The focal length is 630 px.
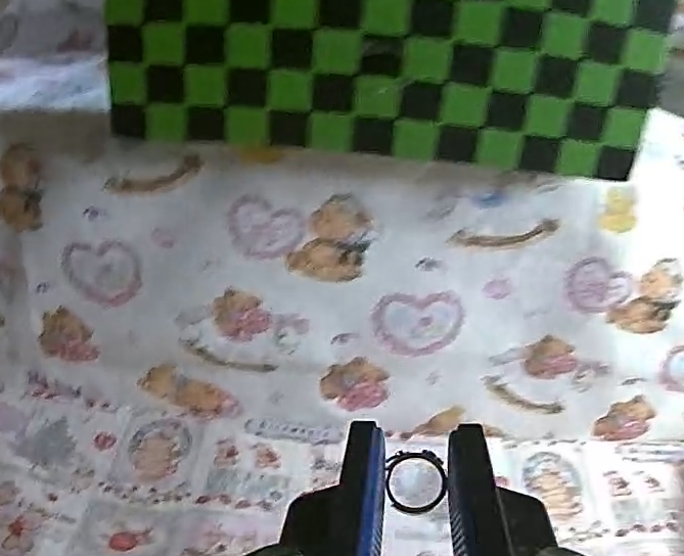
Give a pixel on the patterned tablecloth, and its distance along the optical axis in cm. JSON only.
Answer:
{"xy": [227, 313], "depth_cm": 25.5}

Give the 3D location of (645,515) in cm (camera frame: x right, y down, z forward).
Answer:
(13.2, 10.6, 24.0)

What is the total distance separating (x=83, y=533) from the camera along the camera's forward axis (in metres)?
0.218

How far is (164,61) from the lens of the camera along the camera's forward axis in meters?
0.181

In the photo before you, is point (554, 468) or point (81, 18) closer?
point (554, 468)

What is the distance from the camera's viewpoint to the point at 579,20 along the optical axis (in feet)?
0.539

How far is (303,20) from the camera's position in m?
0.171

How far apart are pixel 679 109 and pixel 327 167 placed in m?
0.203

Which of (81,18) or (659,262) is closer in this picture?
(659,262)

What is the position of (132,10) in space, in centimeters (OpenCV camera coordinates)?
(-6.5, -8.0, 17.1)

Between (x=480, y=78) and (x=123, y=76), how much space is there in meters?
0.111

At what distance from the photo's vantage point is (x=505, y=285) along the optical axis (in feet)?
0.795

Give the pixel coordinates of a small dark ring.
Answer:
(411,481)

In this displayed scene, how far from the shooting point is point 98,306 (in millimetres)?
258

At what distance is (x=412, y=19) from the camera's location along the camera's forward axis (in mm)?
169

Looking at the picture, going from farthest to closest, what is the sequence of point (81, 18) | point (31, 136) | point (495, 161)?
point (81, 18)
point (31, 136)
point (495, 161)

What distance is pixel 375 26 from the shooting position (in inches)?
6.72

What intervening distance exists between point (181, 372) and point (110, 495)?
0.211 ft

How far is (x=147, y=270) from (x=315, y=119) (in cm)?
10.2
